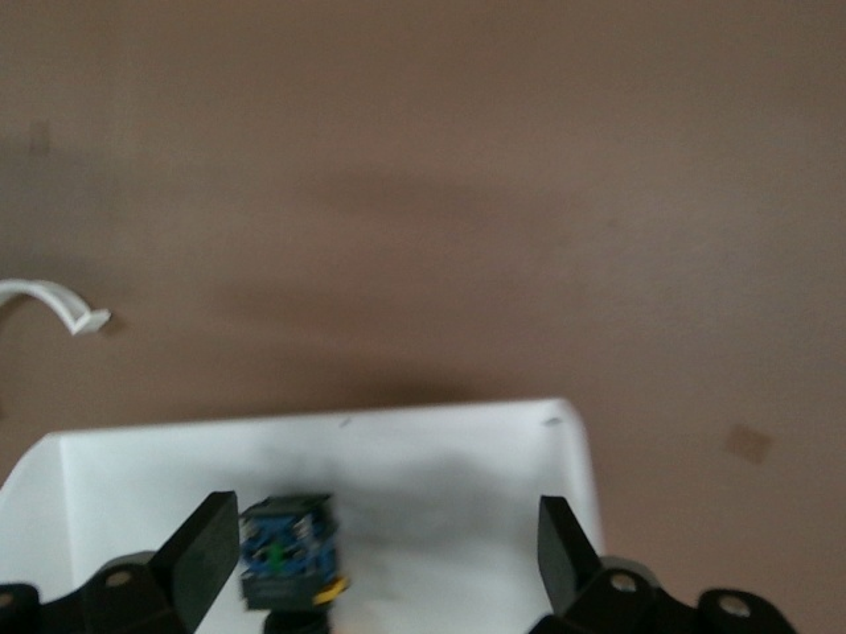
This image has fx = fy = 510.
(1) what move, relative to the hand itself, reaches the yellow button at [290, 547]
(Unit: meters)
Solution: left 0.048, down 0.046, forward 0.054
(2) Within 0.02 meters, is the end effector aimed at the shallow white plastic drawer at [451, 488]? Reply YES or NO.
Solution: NO.
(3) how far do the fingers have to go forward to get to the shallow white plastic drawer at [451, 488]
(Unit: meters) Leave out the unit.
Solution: 0.062
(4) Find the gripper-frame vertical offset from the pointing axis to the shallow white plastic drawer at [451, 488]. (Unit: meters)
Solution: down 0.023
